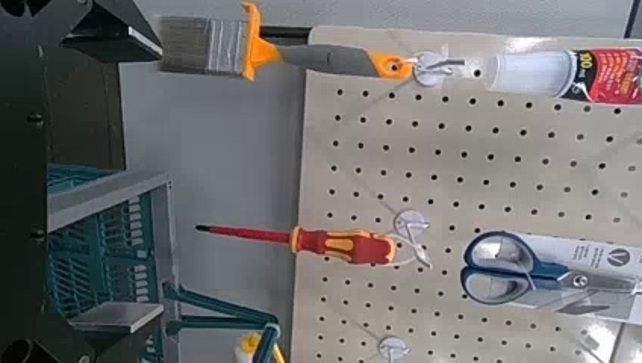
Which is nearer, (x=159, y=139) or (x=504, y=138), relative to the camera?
(x=504, y=138)

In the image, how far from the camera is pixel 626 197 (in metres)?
0.354

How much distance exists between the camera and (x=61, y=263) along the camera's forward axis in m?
0.350

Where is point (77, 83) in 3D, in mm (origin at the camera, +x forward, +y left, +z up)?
(399, 300, 125)

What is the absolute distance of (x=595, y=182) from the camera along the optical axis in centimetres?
35.4

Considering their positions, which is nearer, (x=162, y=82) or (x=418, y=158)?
(x=418, y=158)

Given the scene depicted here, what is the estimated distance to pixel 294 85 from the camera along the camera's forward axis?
402 millimetres

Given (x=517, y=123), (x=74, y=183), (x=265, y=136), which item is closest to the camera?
(x=74, y=183)

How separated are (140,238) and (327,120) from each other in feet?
0.769

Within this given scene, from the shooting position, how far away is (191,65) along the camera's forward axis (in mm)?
290

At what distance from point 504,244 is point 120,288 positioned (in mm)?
391

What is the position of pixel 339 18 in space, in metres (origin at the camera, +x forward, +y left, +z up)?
(0.359, -0.018, 0.183)

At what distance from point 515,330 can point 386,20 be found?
400mm

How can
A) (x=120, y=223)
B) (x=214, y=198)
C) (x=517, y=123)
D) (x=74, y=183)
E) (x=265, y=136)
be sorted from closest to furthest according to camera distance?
(x=74, y=183) → (x=120, y=223) → (x=517, y=123) → (x=265, y=136) → (x=214, y=198)

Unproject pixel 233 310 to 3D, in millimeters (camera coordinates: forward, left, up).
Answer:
(336, 91, -129)

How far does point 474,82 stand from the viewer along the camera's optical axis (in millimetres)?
348

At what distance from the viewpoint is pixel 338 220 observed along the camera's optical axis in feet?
1.311

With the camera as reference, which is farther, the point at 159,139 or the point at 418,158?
the point at 159,139

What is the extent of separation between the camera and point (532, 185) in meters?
0.362

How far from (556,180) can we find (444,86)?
162 mm

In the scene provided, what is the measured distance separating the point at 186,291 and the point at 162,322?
44 mm

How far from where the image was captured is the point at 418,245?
0.394 meters

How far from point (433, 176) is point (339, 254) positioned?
147mm
